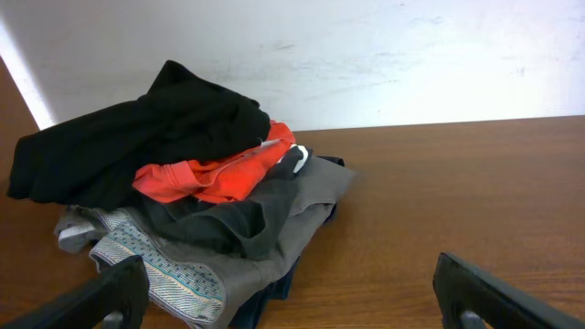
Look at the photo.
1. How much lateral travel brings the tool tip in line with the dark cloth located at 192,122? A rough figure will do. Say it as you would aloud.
nine centimetres to the left
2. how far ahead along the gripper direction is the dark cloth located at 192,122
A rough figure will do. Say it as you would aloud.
nineteen centimetres
